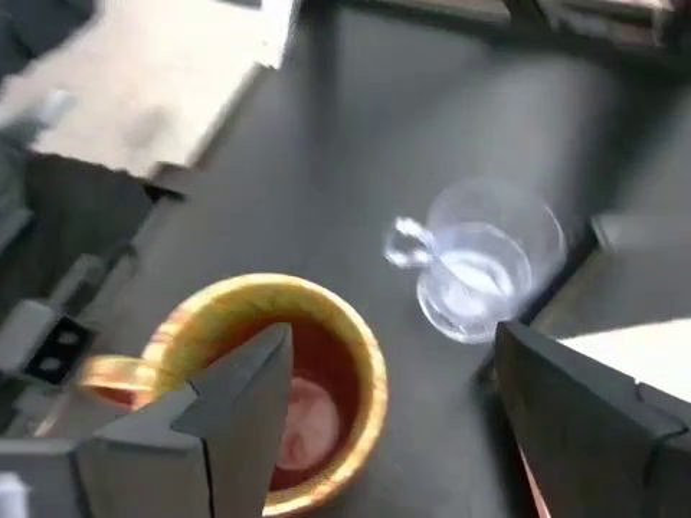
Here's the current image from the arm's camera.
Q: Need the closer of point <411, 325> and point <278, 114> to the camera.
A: point <411, 325>
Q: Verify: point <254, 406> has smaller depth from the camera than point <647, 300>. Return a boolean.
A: true
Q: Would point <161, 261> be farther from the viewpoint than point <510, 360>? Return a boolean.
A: true
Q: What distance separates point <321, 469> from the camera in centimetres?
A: 27.3 cm
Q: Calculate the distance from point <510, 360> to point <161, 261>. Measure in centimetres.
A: 30.4 cm
